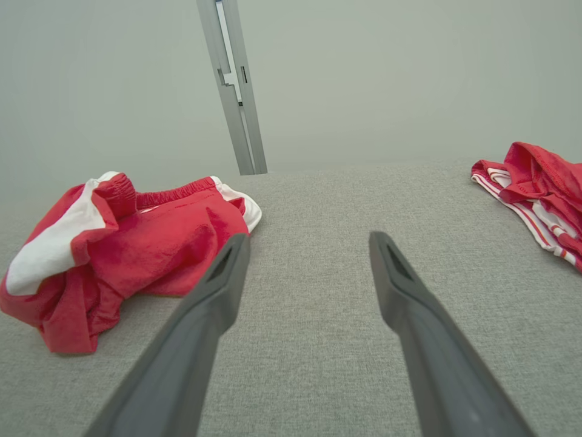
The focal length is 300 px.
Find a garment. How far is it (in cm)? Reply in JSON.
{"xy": [121, 241], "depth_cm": 23.3}
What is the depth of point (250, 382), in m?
0.19
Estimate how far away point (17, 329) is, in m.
0.25
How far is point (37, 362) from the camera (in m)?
0.22
